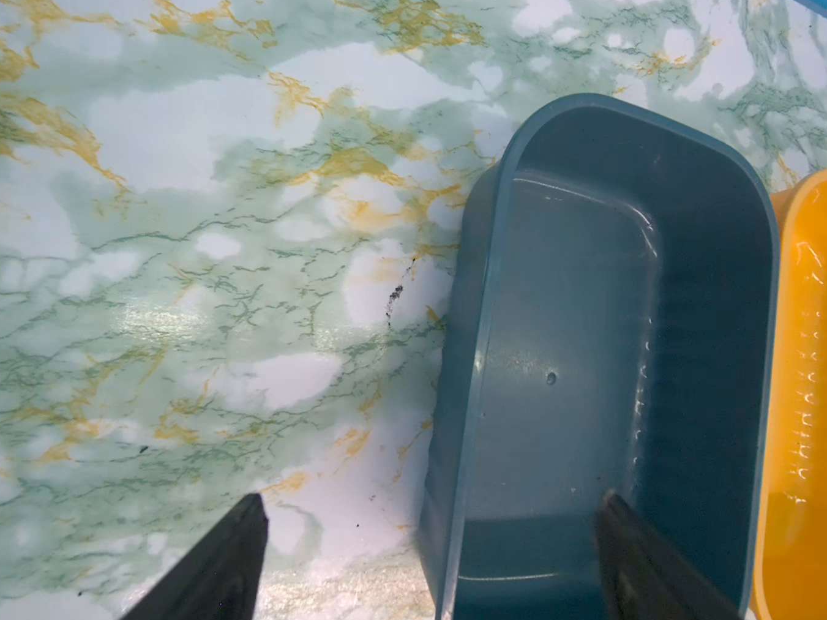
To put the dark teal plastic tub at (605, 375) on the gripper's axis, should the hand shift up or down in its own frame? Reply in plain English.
You'd move down.
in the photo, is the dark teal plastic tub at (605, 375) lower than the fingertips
No.
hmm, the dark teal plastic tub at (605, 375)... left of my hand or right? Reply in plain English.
Right.
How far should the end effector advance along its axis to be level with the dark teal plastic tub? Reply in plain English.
Estimated 0.136 meters.
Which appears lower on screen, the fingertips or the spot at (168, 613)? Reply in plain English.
In the image, the spot at (168, 613) appears lower than the fingertips.
